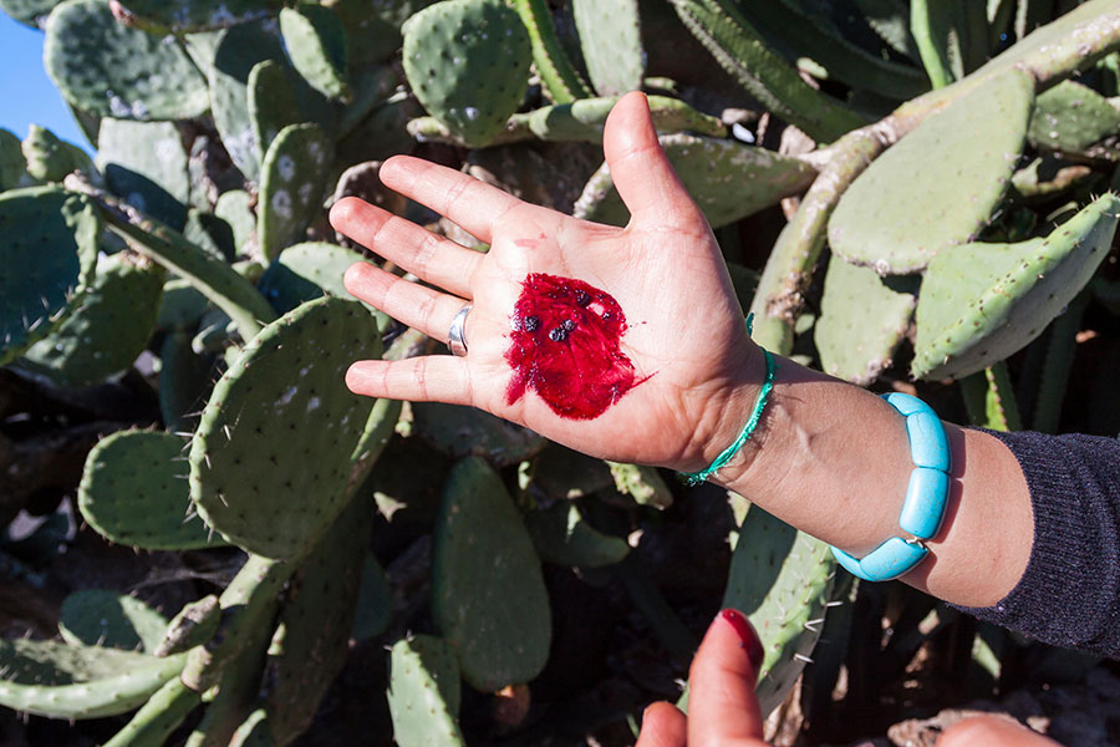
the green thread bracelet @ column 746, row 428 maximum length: 2.4 inches
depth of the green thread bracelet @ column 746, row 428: 17.1 inches
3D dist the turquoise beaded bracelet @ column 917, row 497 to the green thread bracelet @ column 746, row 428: 2.7 inches
